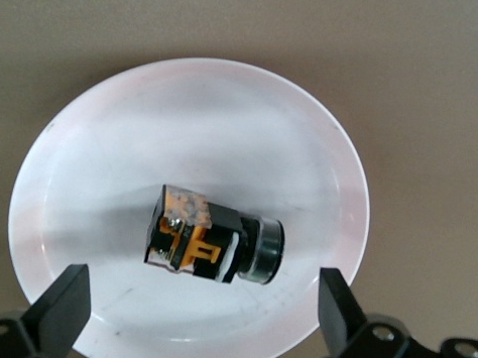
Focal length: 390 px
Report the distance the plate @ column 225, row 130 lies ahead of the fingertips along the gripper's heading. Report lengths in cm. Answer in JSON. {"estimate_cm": 5.1}
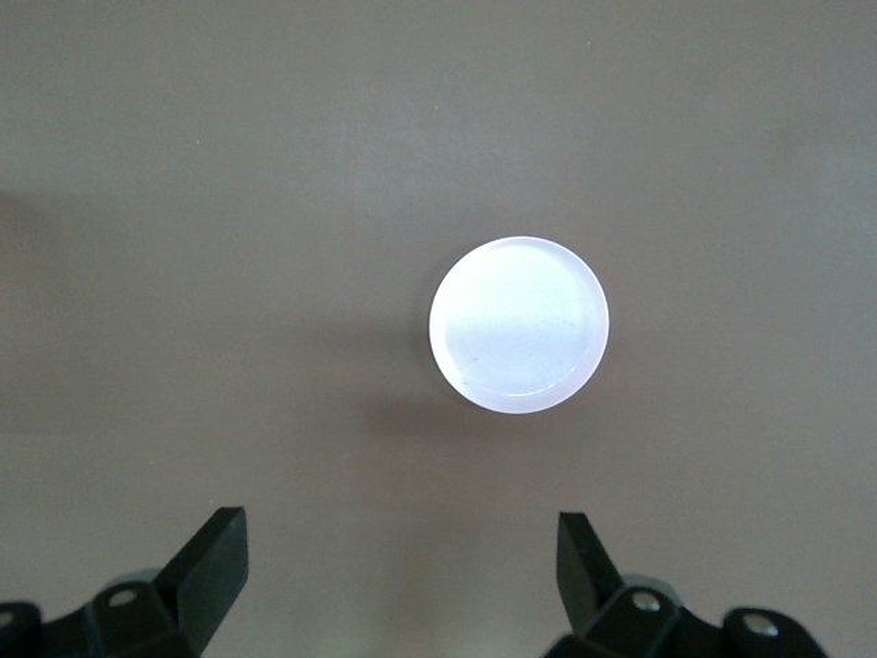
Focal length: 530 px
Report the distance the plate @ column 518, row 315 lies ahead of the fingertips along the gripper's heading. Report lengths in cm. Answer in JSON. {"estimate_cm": 40.5}
